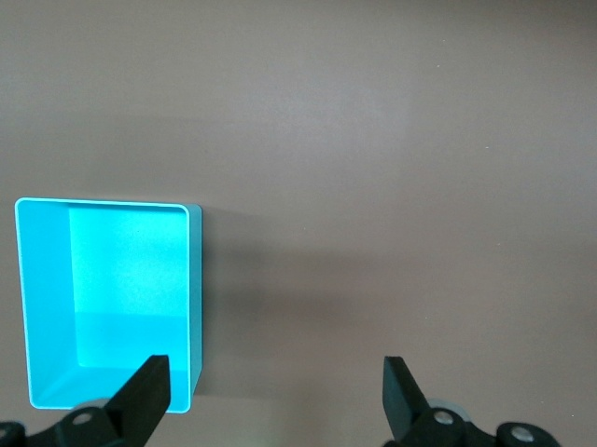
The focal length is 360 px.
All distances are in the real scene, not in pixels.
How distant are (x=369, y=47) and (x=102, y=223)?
519 mm

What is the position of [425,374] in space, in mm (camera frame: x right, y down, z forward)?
(224, 266, 648)

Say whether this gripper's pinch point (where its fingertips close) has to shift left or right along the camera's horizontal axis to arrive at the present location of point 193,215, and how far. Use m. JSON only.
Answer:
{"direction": "left", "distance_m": 0.149}

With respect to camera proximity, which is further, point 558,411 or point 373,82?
point 558,411

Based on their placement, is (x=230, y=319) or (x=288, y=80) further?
(x=230, y=319)

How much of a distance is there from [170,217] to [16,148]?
0.268 m

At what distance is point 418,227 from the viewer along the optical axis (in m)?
0.604

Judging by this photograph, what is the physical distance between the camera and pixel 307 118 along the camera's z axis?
574mm

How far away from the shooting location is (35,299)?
0.531 metres

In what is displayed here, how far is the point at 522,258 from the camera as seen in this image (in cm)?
61.4

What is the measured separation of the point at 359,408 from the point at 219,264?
367 mm

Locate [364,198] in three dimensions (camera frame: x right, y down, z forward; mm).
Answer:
(103, -47, 596)

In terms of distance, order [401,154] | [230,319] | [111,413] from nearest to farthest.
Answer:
[111,413] → [401,154] → [230,319]

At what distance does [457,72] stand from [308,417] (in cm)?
64.6

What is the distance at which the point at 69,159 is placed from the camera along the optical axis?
22.91 inches

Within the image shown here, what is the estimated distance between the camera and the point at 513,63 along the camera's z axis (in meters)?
0.563

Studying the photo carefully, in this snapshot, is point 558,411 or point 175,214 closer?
point 175,214

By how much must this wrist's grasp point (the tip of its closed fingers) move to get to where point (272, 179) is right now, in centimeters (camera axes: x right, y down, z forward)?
(-3.6, -14.1, 42.5)

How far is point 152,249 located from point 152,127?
200mm

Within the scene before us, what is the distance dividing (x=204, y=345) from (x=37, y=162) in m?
0.410

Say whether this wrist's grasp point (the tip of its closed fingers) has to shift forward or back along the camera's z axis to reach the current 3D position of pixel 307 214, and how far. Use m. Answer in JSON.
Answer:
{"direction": "forward", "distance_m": 0.435}

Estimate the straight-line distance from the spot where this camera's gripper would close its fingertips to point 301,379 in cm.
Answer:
52.7

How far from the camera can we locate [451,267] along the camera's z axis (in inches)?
24.25

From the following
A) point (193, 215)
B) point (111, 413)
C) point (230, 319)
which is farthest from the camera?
point (230, 319)

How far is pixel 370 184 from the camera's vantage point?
1.942ft

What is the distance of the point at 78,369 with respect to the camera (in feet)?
2.063

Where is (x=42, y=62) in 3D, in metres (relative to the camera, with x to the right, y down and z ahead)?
(-0.403, -0.257, 0.558)
